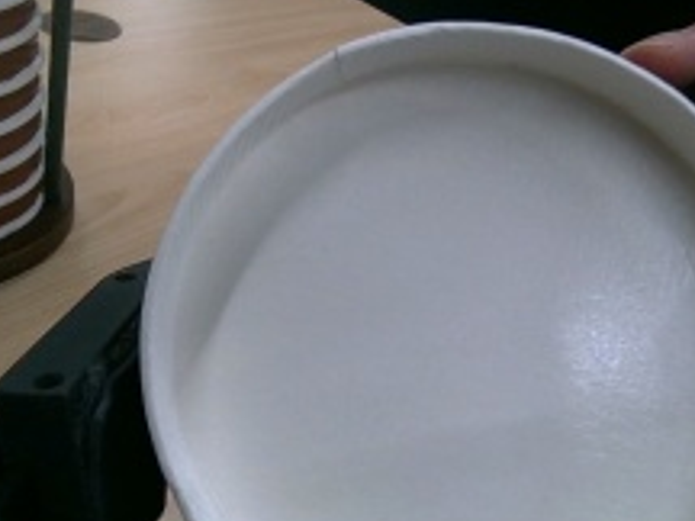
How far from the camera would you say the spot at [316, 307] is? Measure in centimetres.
8.3 cm
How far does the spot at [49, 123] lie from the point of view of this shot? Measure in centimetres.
26.5 cm
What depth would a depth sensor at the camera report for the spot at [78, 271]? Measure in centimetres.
27.5 cm
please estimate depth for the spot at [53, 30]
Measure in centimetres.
24.6 cm
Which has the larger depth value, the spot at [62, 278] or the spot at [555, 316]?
the spot at [62, 278]
